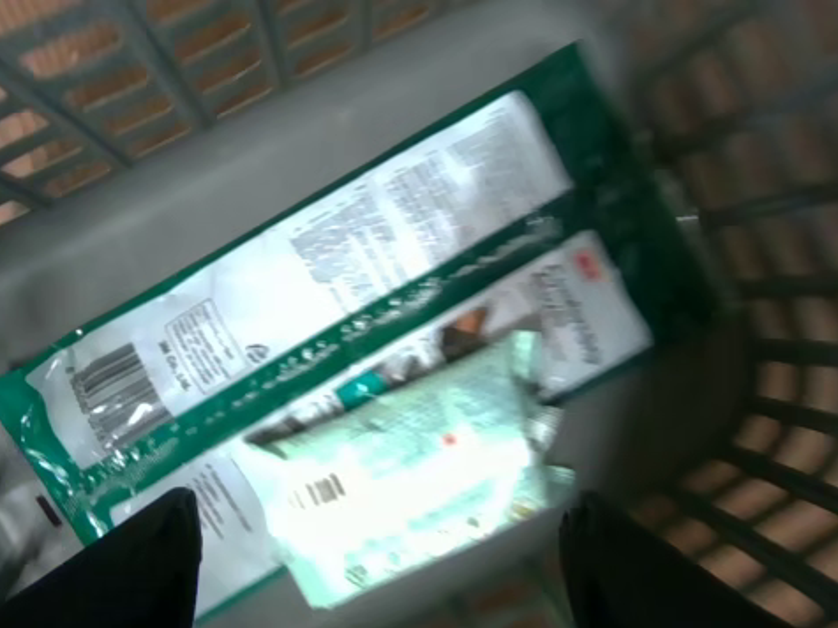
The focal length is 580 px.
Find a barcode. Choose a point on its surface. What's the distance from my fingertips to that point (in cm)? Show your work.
Where the fingertips would meet: pixel (371, 521), depth: about 9.5 cm
Barcode: pixel (119, 403), depth: about 24.0 cm
Ahead = object depth - fingertip depth = 24.0 - 9.5 = 14.5 cm
Right of the fingertips: about -10.8 cm
Down from the fingertips: about 0.2 cm
Straight-line distance = sqrt(ahead^2 + right^2 + down^2) = sqrt(14.5^2 + (-10.8)^2 + 0.2^2) = 18.1 cm
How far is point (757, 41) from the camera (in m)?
0.190
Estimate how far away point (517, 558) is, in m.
0.249
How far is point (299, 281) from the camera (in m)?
0.243
